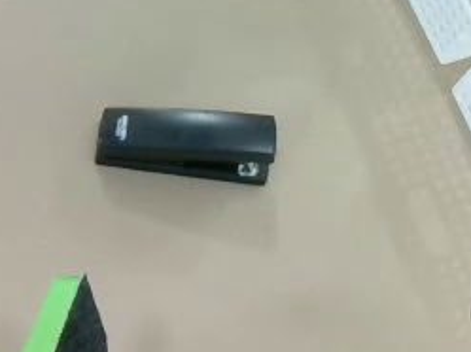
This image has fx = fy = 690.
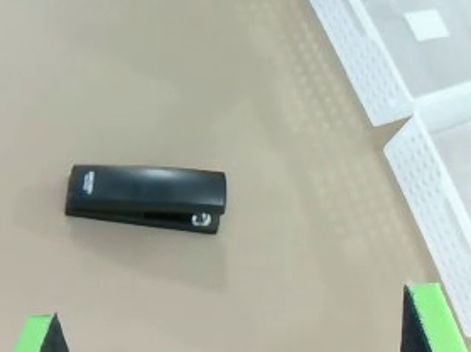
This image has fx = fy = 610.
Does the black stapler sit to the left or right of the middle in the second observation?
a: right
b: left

b

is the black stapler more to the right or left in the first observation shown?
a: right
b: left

b

